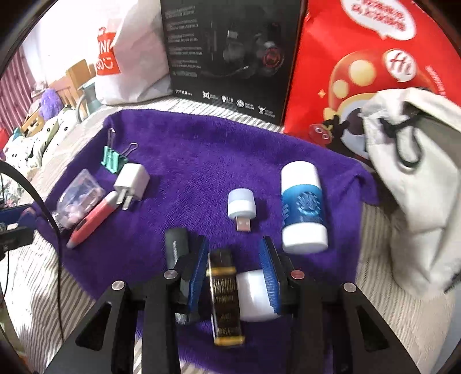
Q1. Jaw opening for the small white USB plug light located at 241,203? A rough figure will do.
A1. Somewhere near 1 inch.

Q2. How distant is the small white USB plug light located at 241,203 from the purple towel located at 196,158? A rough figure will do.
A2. Roughly 3 inches.

